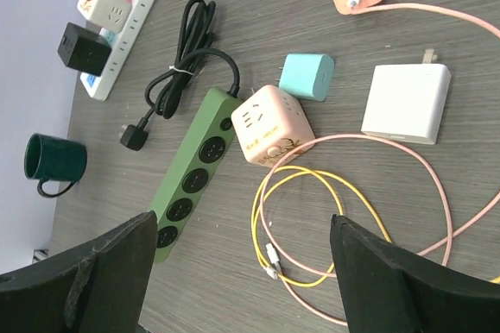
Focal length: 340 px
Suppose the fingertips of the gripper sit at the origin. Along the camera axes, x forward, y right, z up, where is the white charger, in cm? [10.9, 12.5, 7.6]
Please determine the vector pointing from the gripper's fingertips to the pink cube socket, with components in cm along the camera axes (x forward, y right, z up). [15.5, 2.6, 6.8]
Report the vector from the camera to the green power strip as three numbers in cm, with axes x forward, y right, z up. [40.0, -6.2, 1.4]
